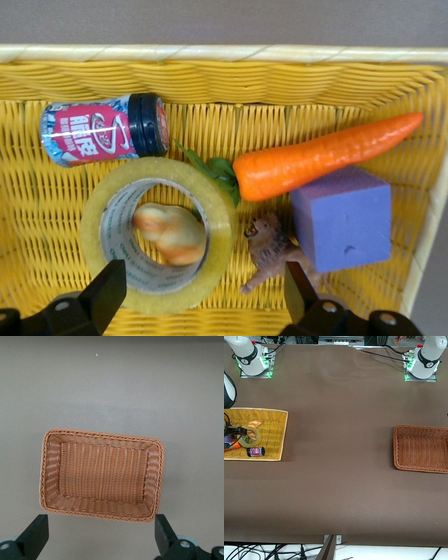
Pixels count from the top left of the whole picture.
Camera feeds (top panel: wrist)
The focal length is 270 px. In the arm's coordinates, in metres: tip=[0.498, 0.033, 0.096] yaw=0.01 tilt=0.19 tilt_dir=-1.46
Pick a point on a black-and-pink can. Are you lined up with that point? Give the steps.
Black-and-pink can: pixel (101, 129)
Going straight down, the gripper lands at: (208, 246)
Offset right in the picture ≈ -0.070 m
Offset up in the picture ≈ 0.078 m
Picture right, in the arm's axes = (cos(yaw), sin(yaw)) = (cos(0.01), sin(0.01)) = (1.000, 0.010)
Picture up, in the arm's axes = (-sin(yaw), cos(yaw)) = (-0.010, 1.000)
Move = offset right * picture right + offset up * picture up = -0.070 * (1.000, 0.010) + 0.078 * (-0.010, 1.000) = (-0.071, 0.077) m
Goal = tip + move = (0.498, 0.033) + (-0.071, 0.077) = (0.427, 0.110) m
Distance to move = sqrt((-0.071)^2 + 0.077^2) = 0.105 m
Lined up (within 0.02 m)? 0.105 >= 0.02, so no
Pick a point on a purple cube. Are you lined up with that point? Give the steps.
Purple cube: pixel (343, 218)
Going straight down, the gripper lands at: (208, 246)
Offset right in the picture ≈ 0.098 m
Offset up in the picture ≈ 0.012 m
Picture right, in the arm's axes = (cos(yaw), sin(yaw)) = (cos(0.01), sin(0.01)) = (1.000, 0.010)
Picture up, in the arm's axes = (-sin(yaw), cos(yaw)) = (-0.010, 1.000)
Move = offset right * picture right + offset up * picture up = 0.098 * (1.000, 0.010) + 0.012 * (-0.010, 1.000) = (0.098, 0.013) m
Goal = tip + move = (0.498, 0.033) + (0.098, 0.013) = (0.596, 0.046) m
Distance to move = sqrt(0.098^2 + 0.013^2) = 0.099 m
Lined up (within 0.02 m)? 0.099 >= 0.02, so no
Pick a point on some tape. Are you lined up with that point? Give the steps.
Tape: pixel (169, 297)
Going straight down, the gripper lands at: (208, 246)
Offset right in the picture ≈ -0.028 m
Offset up in the picture ≈ -0.038 m
Picture right, in the arm's axes = (cos(yaw), sin(yaw)) = (cos(0.01), sin(0.01)) = (1.000, 0.010)
Picture up, in the arm's axes = (-sin(yaw), cos(yaw)) = (-0.010, 1.000)
Move = offset right * picture right + offset up * picture up = -0.028 * (1.000, 0.010) + (-0.038) * (-0.010, 1.000) = (-0.028, -0.038) m
Goal = tip + move = (0.498, 0.033) + (-0.028, -0.038) = (0.470, -0.005) m
Distance to move = sqrt((-0.028)^2 + (-0.038)^2) = 0.047 m
Lined up (within 0.02 m)? 0.047 >= 0.02, so no
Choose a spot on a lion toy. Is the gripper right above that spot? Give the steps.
Lion toy: pixel (270, 248)
Going straight down, the gripper lands at: (208, 246)
Offset right in the picture ≈ 0.052 m
Offset up in the picture ≈ -0.032 m
Picture right, in the arm's axes = (cos(yaw), sin(yaw)) = (cos(0.01), sin(0.01)) = (1.000, 0.010)
Picture up, in the arm's axes = (-sin(yaw), cos(yaw)) = (-0.010, 1.000)
Move = offset right * picture right + offset up * picture up = 0.052 * (1.000, 0.010) + (-0.032) * (-0.010, 1.000) = (0.052, -0.031) m
Goal = tip + move = (0.498, 0.033) + (0.052, -0.031) = (0.550, 0.002) m
Distance to move = sqrt(0.052^2 + (-0.031)^2) = 0.061 m
Lined up (within 0.02 m)? 0.061 >= 0.02, so no
